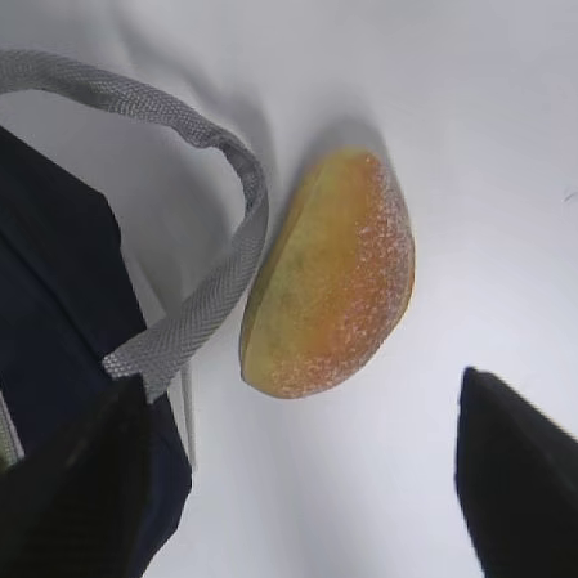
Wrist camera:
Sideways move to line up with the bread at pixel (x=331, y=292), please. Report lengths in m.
right 0.015
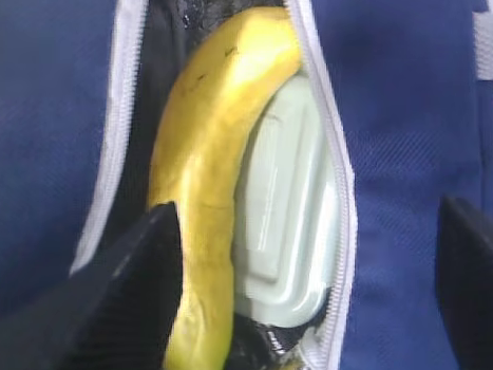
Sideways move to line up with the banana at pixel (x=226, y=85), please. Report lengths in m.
left 0.033
